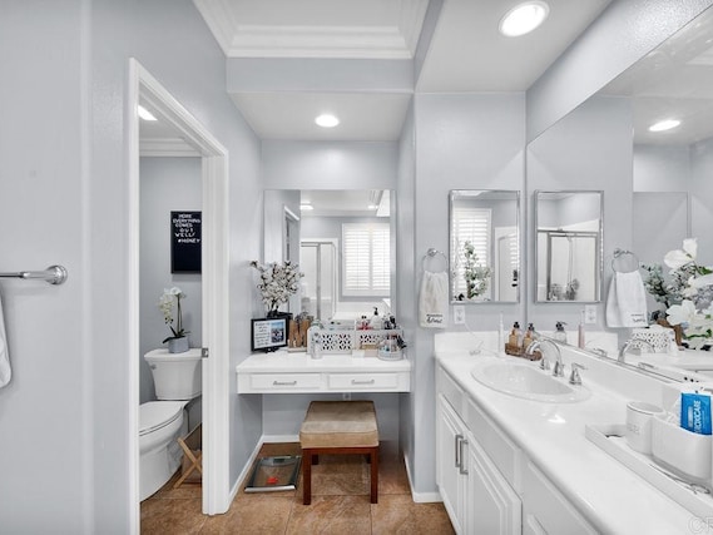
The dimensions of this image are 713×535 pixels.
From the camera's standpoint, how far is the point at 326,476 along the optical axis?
2.28m

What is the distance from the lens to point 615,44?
132cm

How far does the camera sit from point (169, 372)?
8.24 feet

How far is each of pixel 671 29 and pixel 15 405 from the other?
87.8 inches

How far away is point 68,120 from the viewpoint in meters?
0.92

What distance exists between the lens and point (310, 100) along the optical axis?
2074 mm

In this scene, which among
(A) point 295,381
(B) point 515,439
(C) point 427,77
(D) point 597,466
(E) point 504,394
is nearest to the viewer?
(D) point 597,466

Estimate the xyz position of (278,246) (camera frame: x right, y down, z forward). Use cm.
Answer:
(-61, -17, 272)

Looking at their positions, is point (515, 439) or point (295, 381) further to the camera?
point (295, 381)

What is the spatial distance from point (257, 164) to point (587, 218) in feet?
6.99

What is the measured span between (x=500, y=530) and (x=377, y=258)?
1.93 meters

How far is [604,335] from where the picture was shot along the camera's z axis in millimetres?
1471

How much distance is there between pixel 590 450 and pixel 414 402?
1.23 meters

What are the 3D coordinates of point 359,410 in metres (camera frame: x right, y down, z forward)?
(0.02, 0.95, 2.30)

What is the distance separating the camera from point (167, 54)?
1358 mm

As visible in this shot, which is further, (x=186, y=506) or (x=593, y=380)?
(x=186, y=506)

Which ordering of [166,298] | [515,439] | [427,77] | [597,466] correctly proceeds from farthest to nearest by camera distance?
[166,298] → [427,77] → [515,439] → [597,466]

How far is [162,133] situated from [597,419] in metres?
3.21

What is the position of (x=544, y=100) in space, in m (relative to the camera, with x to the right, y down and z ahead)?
(0.99, -0.88, 1.79)

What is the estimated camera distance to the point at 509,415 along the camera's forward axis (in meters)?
1.10

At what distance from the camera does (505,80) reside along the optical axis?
6.10 feet

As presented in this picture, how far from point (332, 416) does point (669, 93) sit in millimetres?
2232

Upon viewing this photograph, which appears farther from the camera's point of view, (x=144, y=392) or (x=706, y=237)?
(x=144, y=392)
